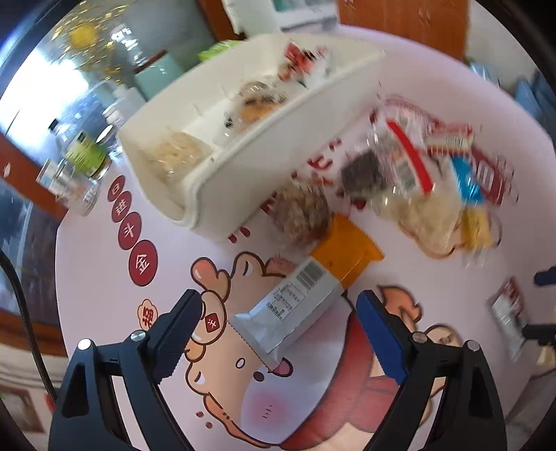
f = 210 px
The distance separating the surface at [350, 173] and the surface at [109, 211] is roughly 38.2 centimeters.
From where the picture was taken, the surface at [109, 211] is about 29.4 centimeters away.
Judging by eye, the surface at [350, 173] is 18.1 centimeters from the camera.
Between the surface at [156, 125] and the surface at [276, 408], the object deeper in the scene is the surface at [156, 125].
